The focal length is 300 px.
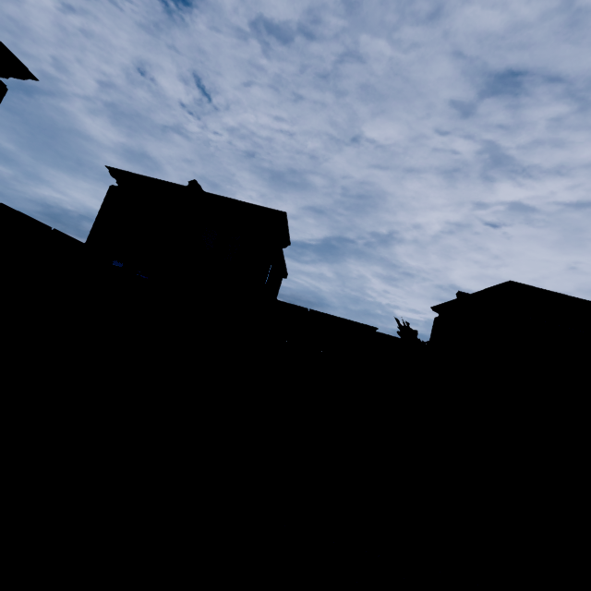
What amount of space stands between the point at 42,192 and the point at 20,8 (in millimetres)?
39774

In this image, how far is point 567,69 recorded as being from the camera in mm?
68812

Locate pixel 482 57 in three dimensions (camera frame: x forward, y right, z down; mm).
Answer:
(73375, 46433, -59044)

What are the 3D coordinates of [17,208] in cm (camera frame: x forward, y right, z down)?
(7550, -7114, -2230)

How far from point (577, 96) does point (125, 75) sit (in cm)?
11147

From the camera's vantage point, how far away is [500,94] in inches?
2931

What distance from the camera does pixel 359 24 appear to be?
248 ft

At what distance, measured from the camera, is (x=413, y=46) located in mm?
75812

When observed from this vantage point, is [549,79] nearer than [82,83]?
Yes

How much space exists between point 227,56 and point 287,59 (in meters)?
16.1

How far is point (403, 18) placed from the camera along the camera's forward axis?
74.3 m

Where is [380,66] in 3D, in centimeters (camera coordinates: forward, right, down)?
(7862, 2273, -6106)

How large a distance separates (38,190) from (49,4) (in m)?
42.2

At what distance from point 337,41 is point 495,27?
123 feet

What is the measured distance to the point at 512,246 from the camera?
7956cm

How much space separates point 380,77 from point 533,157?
44.6m

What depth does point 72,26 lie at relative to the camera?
70.8 m

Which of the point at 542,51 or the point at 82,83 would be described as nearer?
the point at 542,51

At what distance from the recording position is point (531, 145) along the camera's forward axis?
74.9m

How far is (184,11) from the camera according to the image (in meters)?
74.2
